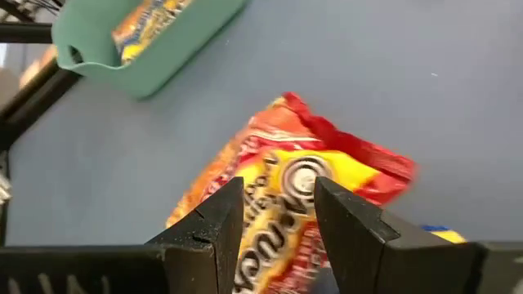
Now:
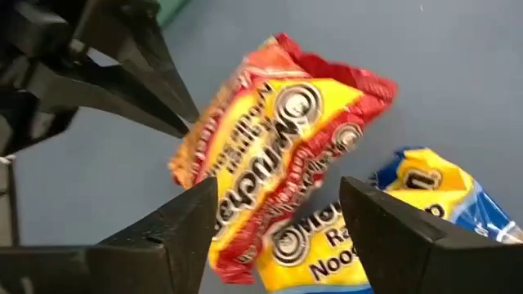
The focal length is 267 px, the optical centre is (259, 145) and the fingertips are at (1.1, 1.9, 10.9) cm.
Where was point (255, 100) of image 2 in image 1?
[261, 169]
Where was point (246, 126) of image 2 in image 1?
[251, 197]
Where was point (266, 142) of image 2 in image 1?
[273, 217]
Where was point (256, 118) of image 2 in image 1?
[262, 189]
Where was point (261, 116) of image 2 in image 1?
[268, 187]
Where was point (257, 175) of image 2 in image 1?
[262, 254]
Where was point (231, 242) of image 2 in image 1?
out of view
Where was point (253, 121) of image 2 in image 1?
[259, 192]
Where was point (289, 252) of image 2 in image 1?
out of view
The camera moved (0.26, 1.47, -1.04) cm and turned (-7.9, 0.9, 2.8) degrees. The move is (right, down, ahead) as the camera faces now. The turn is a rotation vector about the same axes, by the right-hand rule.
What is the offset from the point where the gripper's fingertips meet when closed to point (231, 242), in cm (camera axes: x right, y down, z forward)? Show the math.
Match in image 1: out of view, so can't triangulate
Depth by eye ≈ 13.8 cm
Right of the camera = (x - centre x) · depth / focal length = (231 - 259) · 13.8 / 267 = -1.4 cm
Down from the camera = (y - centre y) · depth / focal length = (242 - 145) · 13.8 / 267 = 5.0 cm
Offset = (right, down, depth) - fingertips = (-1.4, 5.0, 13.8) - (1.1, 1.9, 10.9) = (-2.5, 3.1, 2.9) cm
Between the fingers? no
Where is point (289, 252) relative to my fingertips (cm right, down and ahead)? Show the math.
Match in image 1: out of view, so can't triangulate
Depth by eye ≈ 14.1 cm
Right of the camera = (x - centre x) · depth / focal length = (289 - 259) · 14.1 / 267 = 1.6 cm
Down from the camera = (y - centre y) · depth / focal length = (252 - 145) · 14.1 / 267 = 5.7 cm
Offset = (right, down, depth) - fingertips = (1.6, 5.7, 14.1) - (1.1, 1.9, 10.9) = (0.5, 3.8, 3.2) cm
Between the fingers? no
